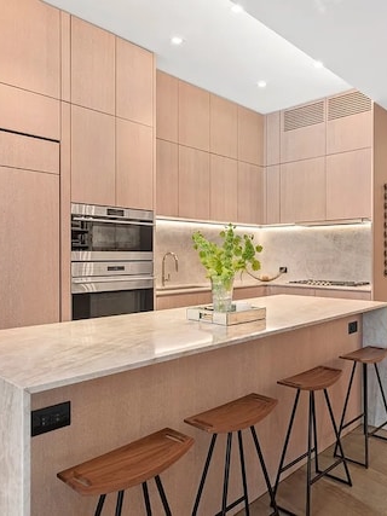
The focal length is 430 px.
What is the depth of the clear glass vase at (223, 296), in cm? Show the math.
Opposite edges: (222, 276), (222, 312)
Real size ≈ 18.5 cm
Size in the image = 312 − 276 = 36 px
Depth = focal length × real size ÷ size in the image = 430 × 18.5 ÷ 36 = 221.0 cm
